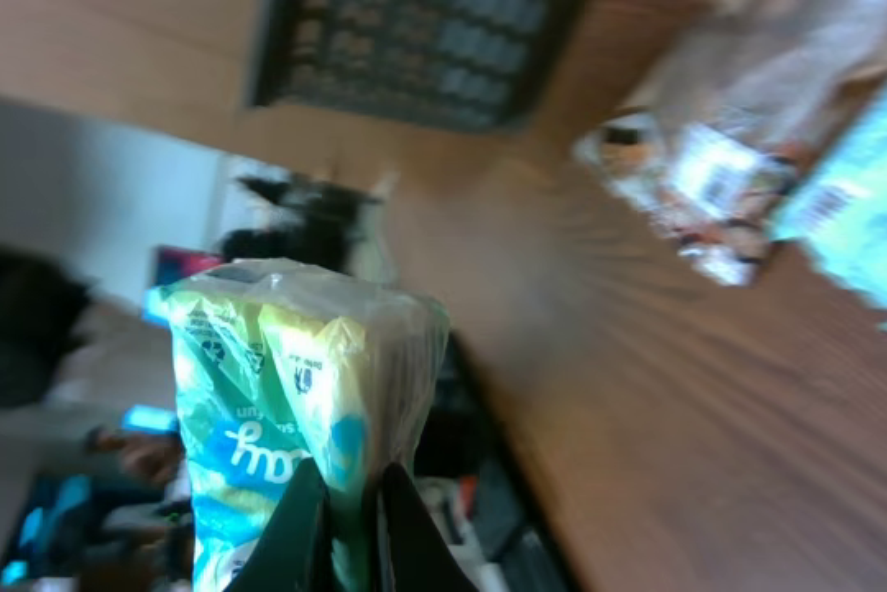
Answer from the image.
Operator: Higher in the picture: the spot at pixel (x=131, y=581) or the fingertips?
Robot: the fingertips
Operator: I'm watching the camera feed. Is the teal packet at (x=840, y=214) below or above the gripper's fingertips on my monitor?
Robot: above
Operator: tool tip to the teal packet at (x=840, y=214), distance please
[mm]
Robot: 265
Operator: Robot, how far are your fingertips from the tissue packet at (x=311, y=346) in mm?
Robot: 31
